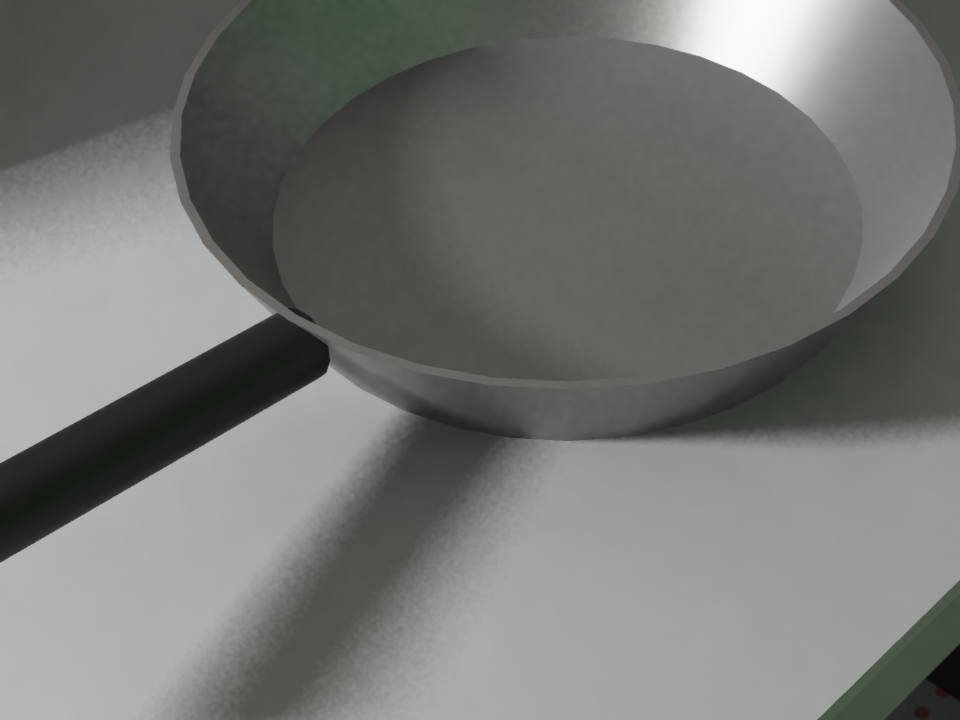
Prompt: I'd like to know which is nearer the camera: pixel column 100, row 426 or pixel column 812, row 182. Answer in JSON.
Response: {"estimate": "pixel column 100, row 426"}

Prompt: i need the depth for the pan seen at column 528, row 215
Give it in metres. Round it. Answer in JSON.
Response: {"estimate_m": 0.72}

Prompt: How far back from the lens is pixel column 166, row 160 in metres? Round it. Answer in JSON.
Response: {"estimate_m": 0.76}

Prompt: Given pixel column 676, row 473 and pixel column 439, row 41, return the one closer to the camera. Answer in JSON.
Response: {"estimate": "pixel column 676, row 473"}

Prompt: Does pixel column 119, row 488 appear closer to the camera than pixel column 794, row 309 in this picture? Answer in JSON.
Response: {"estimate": true}

